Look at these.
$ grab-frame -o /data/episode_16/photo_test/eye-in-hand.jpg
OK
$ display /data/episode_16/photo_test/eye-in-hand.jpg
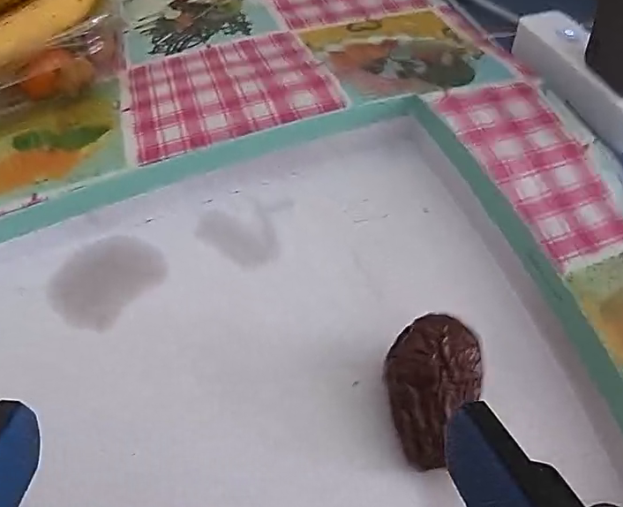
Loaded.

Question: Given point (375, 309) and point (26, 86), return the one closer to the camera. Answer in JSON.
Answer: {"answer": "point (375, 309)"}

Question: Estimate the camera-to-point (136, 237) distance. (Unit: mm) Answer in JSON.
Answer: {"answer_mm": 254}

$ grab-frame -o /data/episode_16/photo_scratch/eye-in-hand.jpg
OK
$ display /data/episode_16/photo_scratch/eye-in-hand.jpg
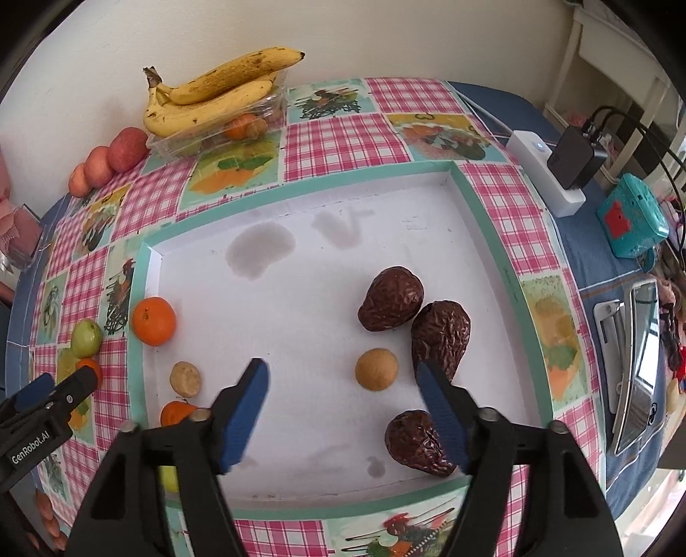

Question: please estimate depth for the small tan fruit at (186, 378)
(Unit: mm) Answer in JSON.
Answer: {"answer_mm": 154}

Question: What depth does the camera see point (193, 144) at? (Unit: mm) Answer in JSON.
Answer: {"answer_mm": 245}

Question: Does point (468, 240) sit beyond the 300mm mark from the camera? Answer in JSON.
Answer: {"answer": false}

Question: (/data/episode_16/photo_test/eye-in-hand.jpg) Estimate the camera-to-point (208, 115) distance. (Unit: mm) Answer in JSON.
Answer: {"answer_mm": 304}

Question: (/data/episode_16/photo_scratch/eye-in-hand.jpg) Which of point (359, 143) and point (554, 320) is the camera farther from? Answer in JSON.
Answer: {"answer": "point (359, 143)"}

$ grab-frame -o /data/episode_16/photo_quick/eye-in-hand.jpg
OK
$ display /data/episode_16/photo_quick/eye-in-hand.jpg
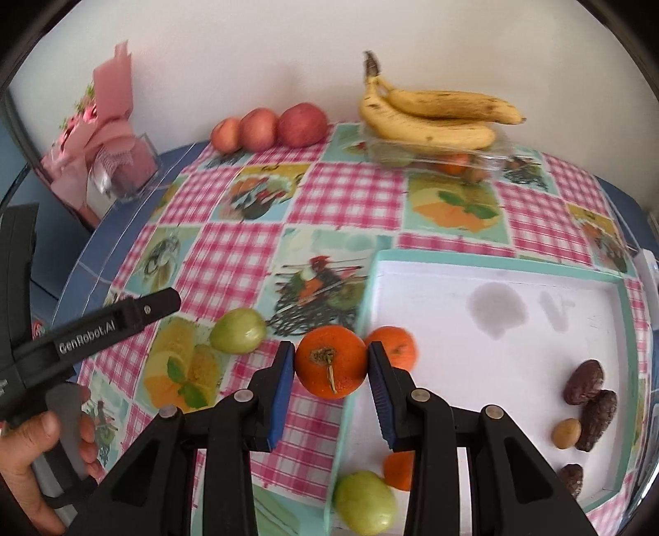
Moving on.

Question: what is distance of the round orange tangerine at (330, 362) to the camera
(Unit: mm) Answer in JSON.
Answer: {"answer_mm": 105}

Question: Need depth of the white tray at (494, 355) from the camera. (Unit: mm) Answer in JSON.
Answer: {"answer_mm": 164}

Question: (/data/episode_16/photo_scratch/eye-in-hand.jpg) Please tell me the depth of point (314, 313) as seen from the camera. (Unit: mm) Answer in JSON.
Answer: {"answer_mm": 183}

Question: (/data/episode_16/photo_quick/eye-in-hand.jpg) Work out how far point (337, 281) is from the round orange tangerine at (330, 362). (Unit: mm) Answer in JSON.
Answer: {"answer_mm": 129}

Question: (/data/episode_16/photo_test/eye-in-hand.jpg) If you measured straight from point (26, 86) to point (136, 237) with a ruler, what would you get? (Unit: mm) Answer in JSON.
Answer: {"answer_mm": 167}

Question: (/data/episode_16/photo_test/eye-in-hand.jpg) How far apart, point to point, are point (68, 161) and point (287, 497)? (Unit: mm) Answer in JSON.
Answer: {"answer_mm": 222}

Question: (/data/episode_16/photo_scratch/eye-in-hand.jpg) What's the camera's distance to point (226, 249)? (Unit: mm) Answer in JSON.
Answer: {"answer_mm": 208}

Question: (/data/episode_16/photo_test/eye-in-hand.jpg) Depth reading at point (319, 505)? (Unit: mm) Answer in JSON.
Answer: {"answer_mm": 181}

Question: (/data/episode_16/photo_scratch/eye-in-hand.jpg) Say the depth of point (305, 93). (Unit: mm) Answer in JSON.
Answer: {"answer_mm": 308}

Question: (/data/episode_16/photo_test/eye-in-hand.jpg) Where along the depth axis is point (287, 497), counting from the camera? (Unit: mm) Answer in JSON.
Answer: {"answer_mm": 183}

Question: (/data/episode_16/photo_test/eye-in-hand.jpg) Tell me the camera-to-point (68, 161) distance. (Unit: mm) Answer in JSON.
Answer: {"answer_mm": 289}

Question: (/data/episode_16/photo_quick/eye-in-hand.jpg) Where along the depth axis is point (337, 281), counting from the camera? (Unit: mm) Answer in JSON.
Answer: {"answer_mm": 229}

